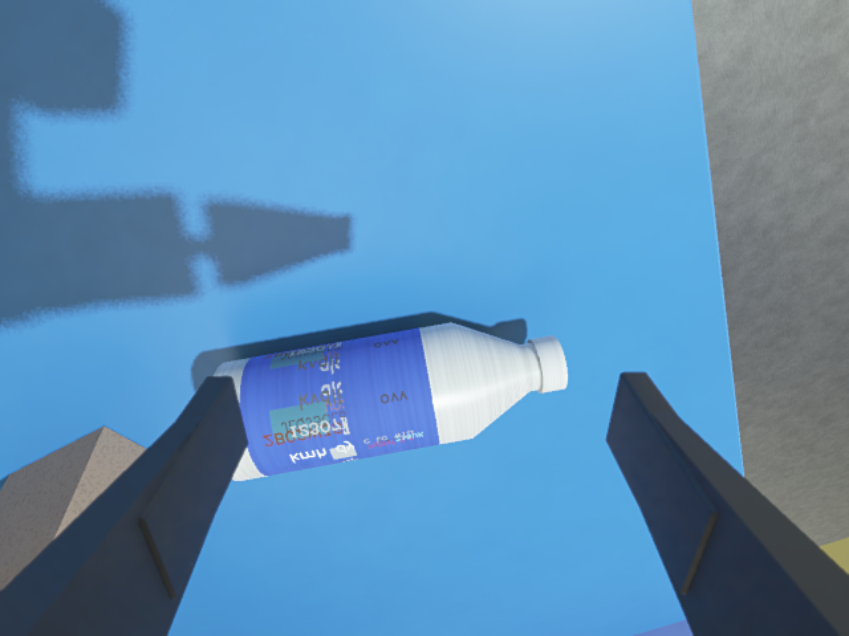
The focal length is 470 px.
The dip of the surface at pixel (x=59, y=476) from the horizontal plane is 90°.
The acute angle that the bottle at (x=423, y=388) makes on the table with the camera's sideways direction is 6°.
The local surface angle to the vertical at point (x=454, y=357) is 19°.
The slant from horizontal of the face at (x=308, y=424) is 35°.
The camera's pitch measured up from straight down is 42°.
